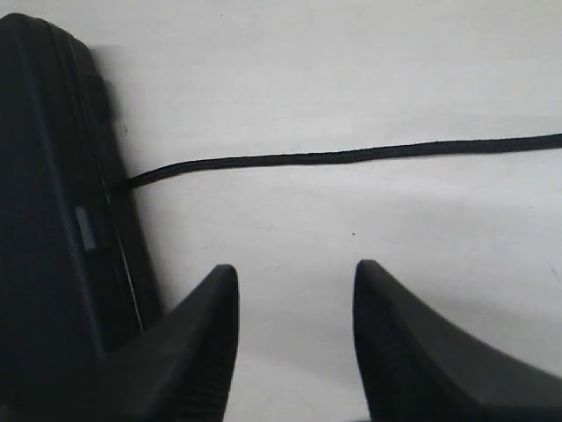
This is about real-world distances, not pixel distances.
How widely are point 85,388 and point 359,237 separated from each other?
0.647 ft

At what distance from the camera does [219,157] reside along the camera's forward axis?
0.898 ft

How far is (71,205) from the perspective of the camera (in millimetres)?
232

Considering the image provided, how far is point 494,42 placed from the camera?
0.757 feet

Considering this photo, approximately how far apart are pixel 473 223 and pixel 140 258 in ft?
0.632

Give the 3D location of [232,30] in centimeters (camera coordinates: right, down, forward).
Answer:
(-3.0, -10.4, 27.7)

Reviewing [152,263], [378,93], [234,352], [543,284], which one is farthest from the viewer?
[152,263]

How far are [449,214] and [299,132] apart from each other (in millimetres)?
96

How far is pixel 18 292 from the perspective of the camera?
0.236 metres

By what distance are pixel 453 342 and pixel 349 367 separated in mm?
181

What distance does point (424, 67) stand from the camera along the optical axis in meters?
0.240

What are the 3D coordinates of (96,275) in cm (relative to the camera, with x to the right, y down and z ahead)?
(-9.8, 4.4, 23.3)

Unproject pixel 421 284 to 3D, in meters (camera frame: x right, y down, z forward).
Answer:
(0.075, 0.049, 0.232)

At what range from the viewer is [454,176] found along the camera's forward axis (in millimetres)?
231

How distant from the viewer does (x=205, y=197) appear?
27.5cm

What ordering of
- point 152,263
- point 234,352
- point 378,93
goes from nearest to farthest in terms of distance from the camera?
point 234,352 → point 378,93 → point 152,263

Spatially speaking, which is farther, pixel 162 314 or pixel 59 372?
pixel 162 314

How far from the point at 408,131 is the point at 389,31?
0.193 feet

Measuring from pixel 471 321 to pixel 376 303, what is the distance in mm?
156

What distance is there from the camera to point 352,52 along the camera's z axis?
0.253 metres

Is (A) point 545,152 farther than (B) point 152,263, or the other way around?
(B) point 152,263

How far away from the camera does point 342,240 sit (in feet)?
0.810
